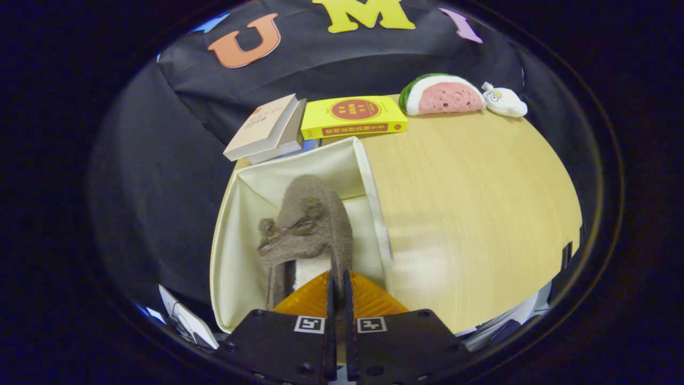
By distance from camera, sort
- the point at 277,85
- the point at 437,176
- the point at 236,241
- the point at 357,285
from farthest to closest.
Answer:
1. the point at 277,85
2. the point at 437,176
3. the point at 236,241
4. the point at 357,285

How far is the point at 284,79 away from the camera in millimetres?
516

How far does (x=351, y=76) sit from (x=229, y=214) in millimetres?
700

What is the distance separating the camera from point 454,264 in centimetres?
23.0

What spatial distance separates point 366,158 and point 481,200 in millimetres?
277

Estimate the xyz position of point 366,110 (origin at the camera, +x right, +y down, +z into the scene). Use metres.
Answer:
(0.053, -0.260, 0.410)

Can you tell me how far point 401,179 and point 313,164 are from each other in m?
0.203

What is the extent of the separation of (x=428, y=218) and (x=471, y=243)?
0.103 metres

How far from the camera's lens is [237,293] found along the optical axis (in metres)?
0.147

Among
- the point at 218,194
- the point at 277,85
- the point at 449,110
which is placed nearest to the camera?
the point at 449,110

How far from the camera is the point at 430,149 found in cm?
36.6

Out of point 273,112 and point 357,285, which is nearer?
point 357,285

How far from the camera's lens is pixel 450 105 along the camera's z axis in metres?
0.362

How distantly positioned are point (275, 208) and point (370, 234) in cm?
17.3

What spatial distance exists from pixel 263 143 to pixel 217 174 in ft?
1.927

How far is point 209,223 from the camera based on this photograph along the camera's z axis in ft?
2.140

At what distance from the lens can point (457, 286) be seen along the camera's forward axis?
0.678 feet

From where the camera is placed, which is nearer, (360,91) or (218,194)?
(360,91)

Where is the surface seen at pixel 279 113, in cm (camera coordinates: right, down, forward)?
(-18.6, -25.9, 39.6)

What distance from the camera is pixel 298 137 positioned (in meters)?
0.389

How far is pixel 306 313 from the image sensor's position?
73 mm

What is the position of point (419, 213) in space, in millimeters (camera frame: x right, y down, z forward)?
(134, 38, 297)

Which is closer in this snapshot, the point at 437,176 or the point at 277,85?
the point at 437,176
